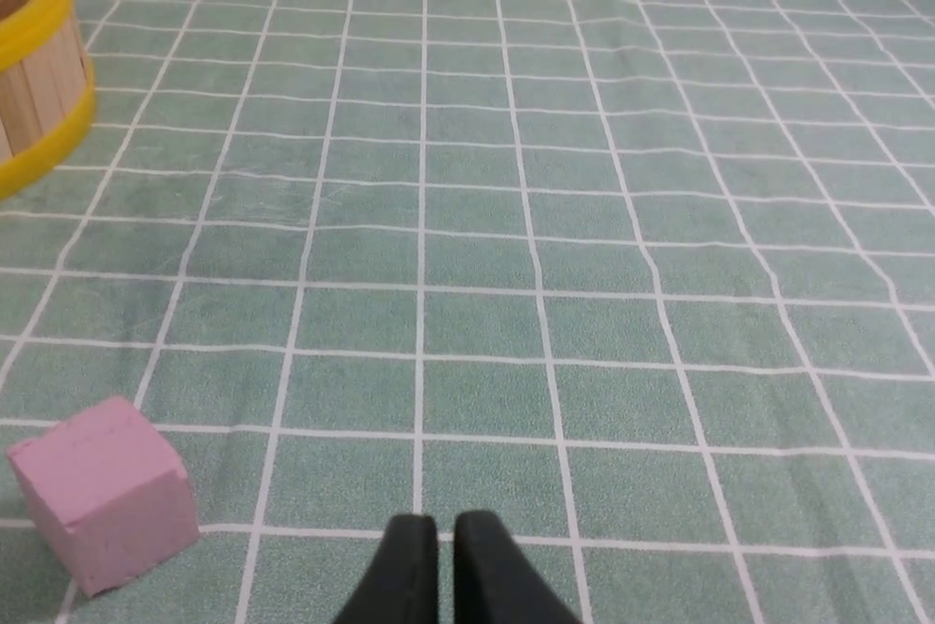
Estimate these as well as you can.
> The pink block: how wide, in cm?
4.4 centimeters
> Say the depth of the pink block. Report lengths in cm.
22.2 centimeters
